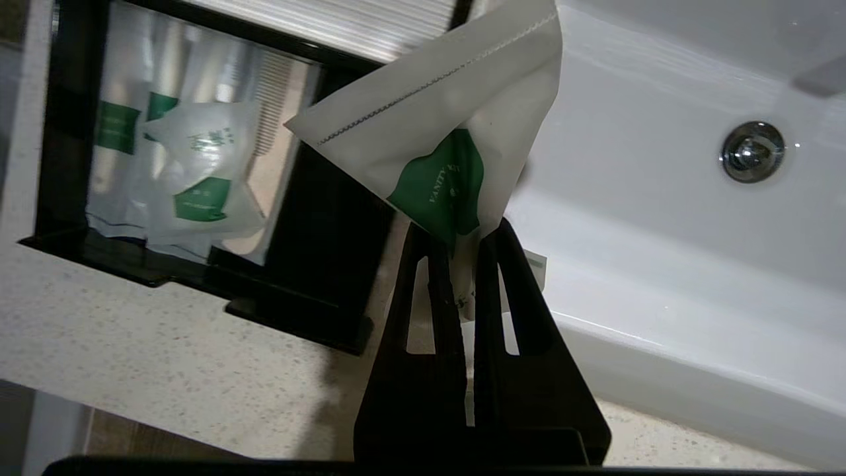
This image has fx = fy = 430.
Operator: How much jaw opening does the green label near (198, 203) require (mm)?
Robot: To grasp the green label near (198, 203), the gripper must open about 28mm.
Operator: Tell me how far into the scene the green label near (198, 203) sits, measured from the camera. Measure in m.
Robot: Seen from the camera, the green label near (198, 203) lies at a depth of 0.248m.
